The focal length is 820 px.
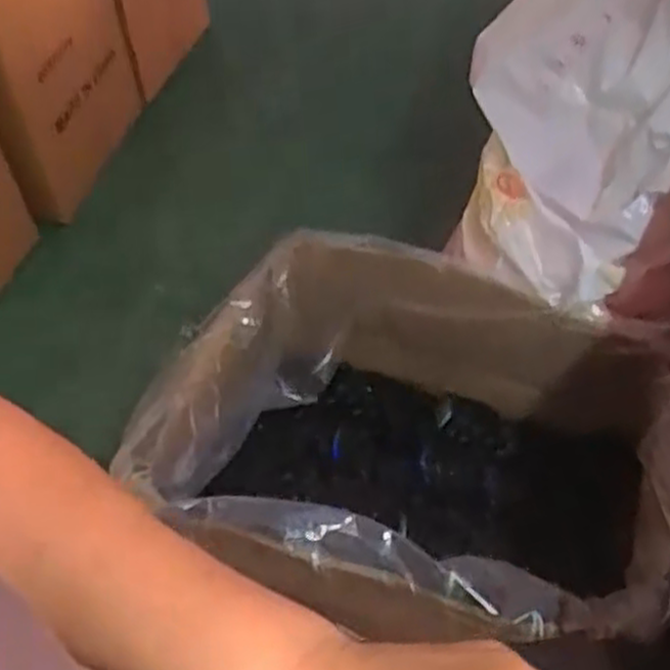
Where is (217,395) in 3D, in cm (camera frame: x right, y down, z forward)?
(-12.3, 6.3, 86.3)

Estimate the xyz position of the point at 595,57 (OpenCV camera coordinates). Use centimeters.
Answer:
(31.1, -33.0, 94.8)

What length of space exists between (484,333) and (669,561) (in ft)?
1.178

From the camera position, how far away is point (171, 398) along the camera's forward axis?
811 mm

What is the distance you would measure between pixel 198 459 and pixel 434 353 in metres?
0.348

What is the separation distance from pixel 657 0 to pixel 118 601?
89.2cm

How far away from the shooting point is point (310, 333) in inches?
42.88

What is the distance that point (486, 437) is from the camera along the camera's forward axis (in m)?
1.022

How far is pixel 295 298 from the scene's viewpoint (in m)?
1.031

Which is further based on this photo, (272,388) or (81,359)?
(81,359)

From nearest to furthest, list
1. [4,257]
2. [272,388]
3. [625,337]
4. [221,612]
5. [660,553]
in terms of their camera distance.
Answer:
[221,612] < [660,553] < [625,337] < [272,388] < [4,257]

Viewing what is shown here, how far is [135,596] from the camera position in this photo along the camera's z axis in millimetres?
315

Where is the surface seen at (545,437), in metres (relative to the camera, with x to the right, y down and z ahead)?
(0.260, 0.126, 0.999)

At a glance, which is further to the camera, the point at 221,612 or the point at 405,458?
the point at 405,458

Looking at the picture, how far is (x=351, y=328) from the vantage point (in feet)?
3.502

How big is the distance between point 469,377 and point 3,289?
0.964m

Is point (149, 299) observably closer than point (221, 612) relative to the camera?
No

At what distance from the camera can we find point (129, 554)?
327 millimetres

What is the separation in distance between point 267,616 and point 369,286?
0.705 meters

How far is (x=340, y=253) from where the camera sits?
0.950 meters

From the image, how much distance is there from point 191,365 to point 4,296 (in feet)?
2.829

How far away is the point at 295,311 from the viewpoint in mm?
1055

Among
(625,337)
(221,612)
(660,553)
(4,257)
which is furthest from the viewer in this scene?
(4,257)
